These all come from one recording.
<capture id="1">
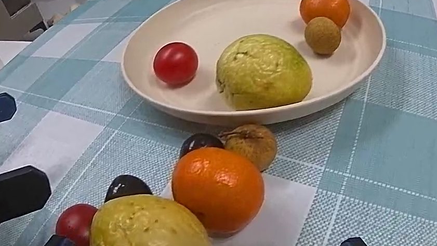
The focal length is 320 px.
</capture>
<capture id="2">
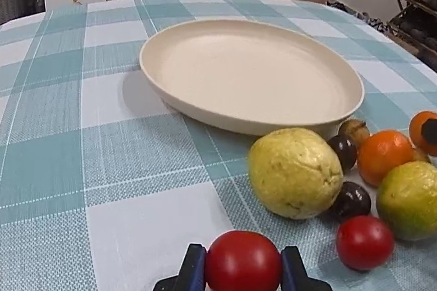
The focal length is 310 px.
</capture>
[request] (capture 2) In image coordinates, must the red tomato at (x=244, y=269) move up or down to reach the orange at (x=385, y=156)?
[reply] up
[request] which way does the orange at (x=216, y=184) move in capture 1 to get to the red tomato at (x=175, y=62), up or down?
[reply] up
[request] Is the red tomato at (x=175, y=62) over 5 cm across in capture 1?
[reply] no
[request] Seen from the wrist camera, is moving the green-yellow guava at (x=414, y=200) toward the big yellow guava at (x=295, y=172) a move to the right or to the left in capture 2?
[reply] left
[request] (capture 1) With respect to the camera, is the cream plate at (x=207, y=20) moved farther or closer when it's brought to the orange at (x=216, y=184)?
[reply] closer
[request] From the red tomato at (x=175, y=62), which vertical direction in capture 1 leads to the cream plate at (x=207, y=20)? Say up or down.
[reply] up
